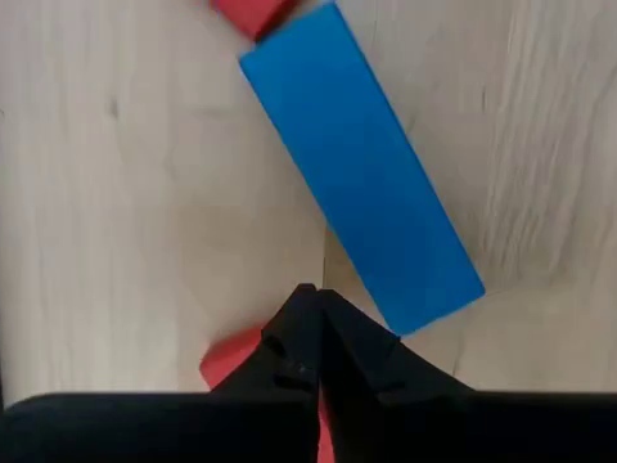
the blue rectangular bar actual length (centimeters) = 8
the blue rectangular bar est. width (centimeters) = 3
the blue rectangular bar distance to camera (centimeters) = 11
